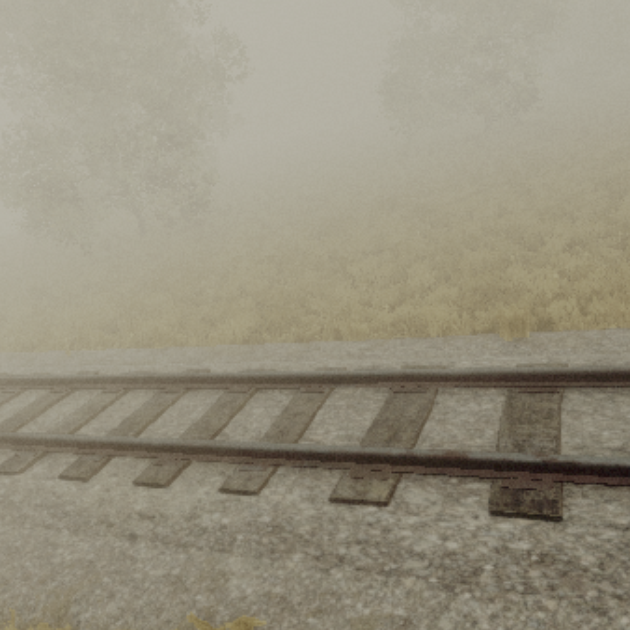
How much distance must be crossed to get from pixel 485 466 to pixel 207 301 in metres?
9.98

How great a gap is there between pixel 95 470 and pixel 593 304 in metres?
7.09

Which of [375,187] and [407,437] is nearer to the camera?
[407,437]

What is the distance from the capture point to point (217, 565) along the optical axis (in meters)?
5.21

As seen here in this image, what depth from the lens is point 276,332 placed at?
10.8 m

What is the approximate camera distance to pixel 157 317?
12.2 metres

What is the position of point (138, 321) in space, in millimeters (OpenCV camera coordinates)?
(-3562, 107, 12203)

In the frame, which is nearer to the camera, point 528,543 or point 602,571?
point 602,571

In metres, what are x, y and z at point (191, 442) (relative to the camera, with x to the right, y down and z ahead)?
(-1.31, 1.35, 6.48)

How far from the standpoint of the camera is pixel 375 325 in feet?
32.9

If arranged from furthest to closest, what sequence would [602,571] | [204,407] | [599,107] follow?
[599,107] > [204,407] > [602,571]

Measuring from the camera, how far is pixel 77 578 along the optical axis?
5.46 m

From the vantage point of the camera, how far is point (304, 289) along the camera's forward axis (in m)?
12.5

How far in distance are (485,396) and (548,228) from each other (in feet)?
23.7

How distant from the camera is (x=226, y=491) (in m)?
5.86

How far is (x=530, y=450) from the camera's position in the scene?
211 inches

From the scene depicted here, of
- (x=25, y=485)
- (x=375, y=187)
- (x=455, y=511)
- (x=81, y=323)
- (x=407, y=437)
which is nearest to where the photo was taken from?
(x=455, y=511)

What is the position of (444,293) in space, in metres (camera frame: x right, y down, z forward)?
(2.23, -0.39, 10.20)

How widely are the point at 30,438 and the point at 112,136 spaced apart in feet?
45.8

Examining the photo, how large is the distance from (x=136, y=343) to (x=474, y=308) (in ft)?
21.7

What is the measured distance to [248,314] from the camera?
12.0 meters

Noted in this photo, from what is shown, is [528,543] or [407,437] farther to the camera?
[407,437]

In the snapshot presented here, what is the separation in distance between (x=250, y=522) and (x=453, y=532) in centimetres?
180
